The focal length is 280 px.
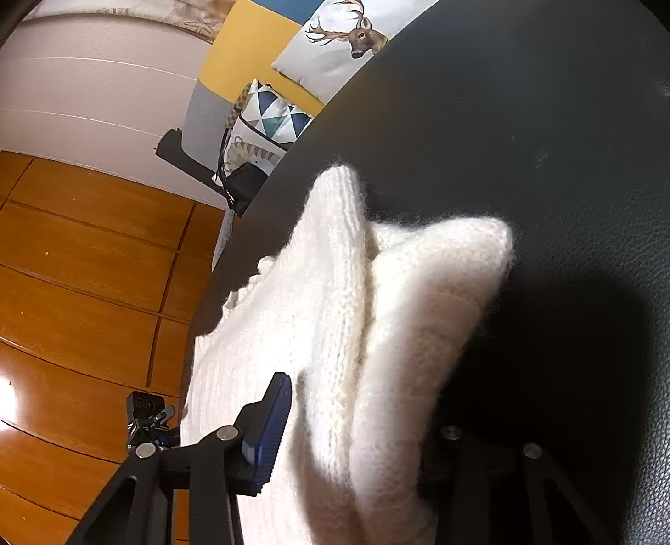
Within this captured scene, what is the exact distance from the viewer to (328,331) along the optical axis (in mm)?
109

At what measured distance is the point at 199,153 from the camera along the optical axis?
3.547 feet

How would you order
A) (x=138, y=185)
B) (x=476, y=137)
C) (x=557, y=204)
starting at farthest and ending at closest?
(x=138, y=185)
(x=476, y=137)
(x=557, y=204)

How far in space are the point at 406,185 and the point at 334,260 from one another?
0.07 metres

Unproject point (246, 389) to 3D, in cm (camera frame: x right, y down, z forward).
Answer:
(-6.0, 7.8, 17.2)

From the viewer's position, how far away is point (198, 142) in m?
1.04

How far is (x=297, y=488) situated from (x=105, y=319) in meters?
1.49

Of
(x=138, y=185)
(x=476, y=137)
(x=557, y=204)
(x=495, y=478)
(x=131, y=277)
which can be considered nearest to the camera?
(x=495, y=478)

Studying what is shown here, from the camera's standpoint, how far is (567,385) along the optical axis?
0.06 m

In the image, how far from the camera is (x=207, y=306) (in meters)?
0.71

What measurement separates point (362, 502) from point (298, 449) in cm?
4.2

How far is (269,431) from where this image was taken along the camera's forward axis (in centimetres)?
8.1

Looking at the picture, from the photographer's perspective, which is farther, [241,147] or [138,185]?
[138,185]

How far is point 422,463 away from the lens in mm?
67

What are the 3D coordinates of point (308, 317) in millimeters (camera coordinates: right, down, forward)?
(-14, 23, 144)

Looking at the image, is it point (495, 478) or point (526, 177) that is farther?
point (526, 177)

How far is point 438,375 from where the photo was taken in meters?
0.08

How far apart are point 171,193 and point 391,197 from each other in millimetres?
1822

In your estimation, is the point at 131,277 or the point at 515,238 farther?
the point at 131,277

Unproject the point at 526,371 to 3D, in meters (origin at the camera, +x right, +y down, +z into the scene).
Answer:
(0.062, 0.030, 0.072)

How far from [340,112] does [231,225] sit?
919 mm

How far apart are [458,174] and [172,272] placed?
157.2 cm

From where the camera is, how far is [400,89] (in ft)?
0.65
